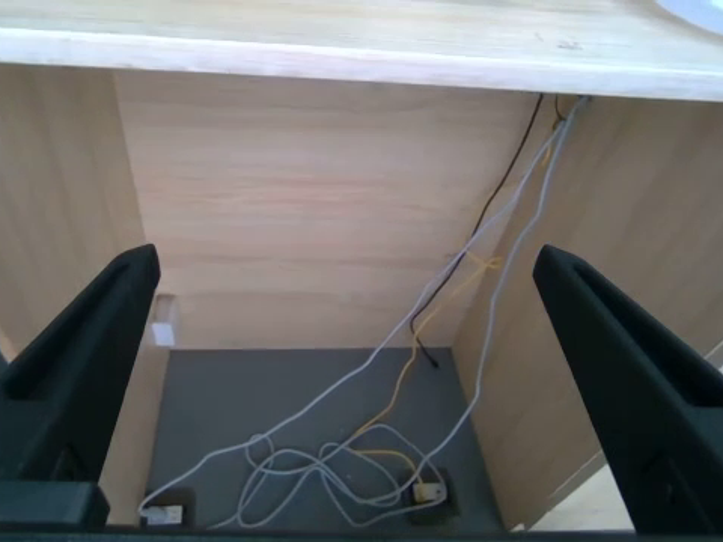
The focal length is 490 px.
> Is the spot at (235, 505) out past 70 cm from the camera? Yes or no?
yes
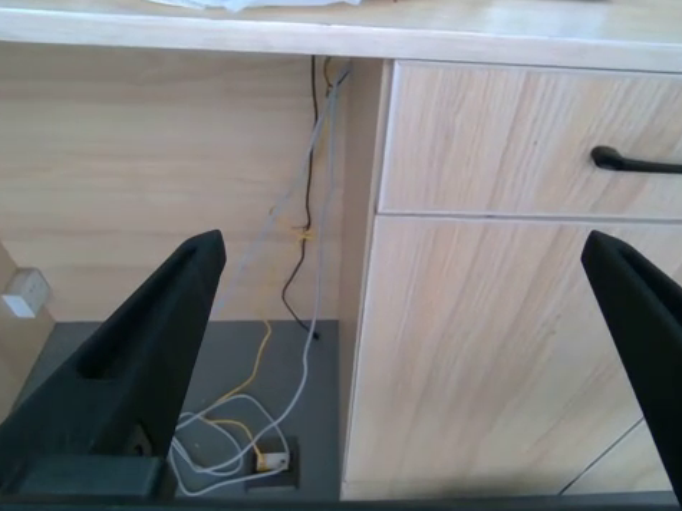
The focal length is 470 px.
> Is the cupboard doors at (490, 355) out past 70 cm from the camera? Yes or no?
no
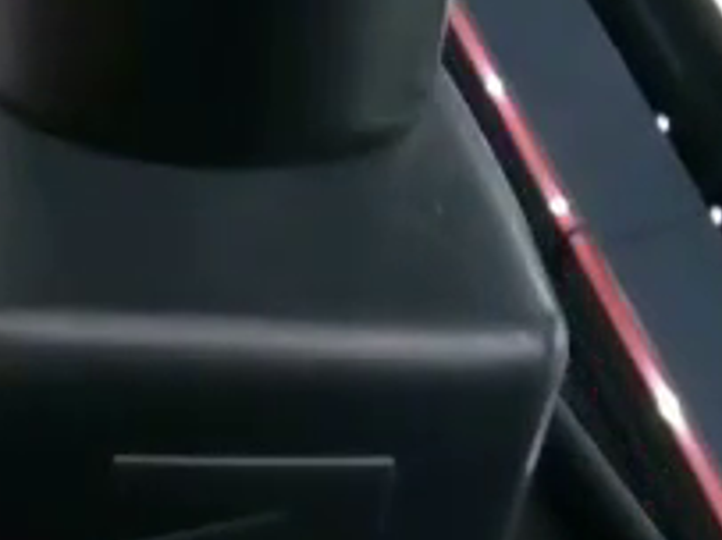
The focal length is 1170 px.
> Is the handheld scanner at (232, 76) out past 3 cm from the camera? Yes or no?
yes
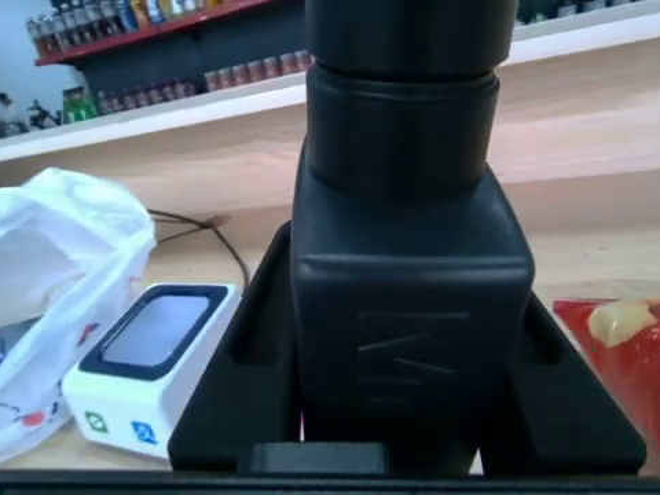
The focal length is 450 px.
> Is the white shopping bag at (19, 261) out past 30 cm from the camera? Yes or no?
yes
